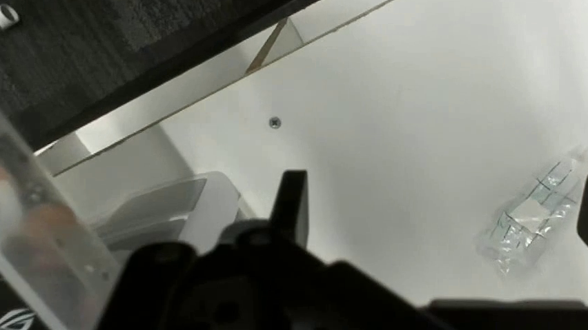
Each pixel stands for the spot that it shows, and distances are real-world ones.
The distance from pixel <553, 122> to pixel <151, 190> is 269 mm.
Pixel <259, 184> sits 342 mm from the camera.
The Euclidean distance from pixel <346, 36> to pixel <409, 36> measures 39 mm.
From the lens, pixel <346, 36> is about 304 mm away.
In the real scene, pixel <127, 242> and pixel <259, 184> are separated by 91 mm, point to point.
Along the camera's viewing axis, pixel <409, 36> is 302 mm out.
The estimated depth of pixel <151, 190> from the camera is 347 mm.
